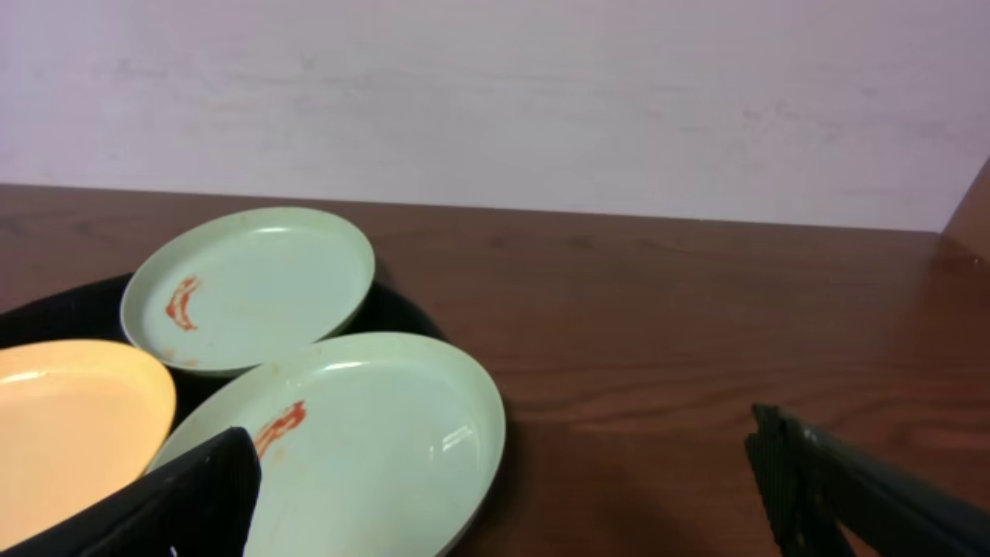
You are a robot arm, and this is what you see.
**Question:** Tell me whether the jaws would still fall short of the black tray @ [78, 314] once pushed 14 cm along their axis.
**Answer:** Yes

**Question:** How much lateral travel brings the tool tip in line with the yellow plate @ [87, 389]? Measure in cm. Digits only. Positive means right.
**Answer:** -26.2

**Question:** How far in front of the tool tip does the yellow plate sit along the approach axis, ignoring sideways offset? Measure in cm. Digits only.
**Answer:** 18.9

**Question:** Work out how far left or right the black tray is from the claw. Measure in cm. Digits only. Positive means right.
**Answer:** -31.6

